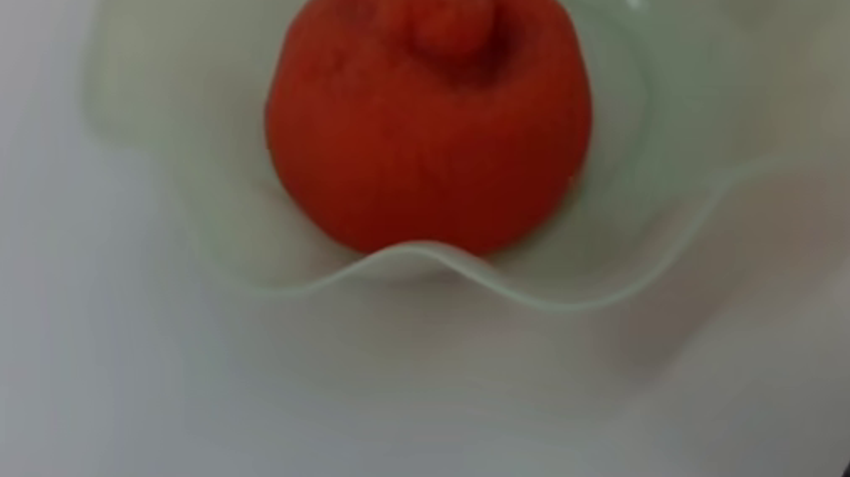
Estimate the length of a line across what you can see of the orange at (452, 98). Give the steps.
Real size ≈ 8.1 cm
Edges: (271, 93), (590, 102)
Apparent size = √((590 − 271)² + (102 − 93)²) = 319 px
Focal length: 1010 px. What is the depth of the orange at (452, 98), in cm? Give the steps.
Depth = focal length × real size / apparent size = 1010 × 8.1 / 319 = 25.6 cm
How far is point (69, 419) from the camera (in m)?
0.27
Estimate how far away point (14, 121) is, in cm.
33.5
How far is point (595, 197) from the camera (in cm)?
28.3
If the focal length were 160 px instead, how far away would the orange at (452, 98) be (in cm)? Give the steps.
Depth = focal length × real size / apparent size = 160 × 8.1 / 319 = 4.1 cm
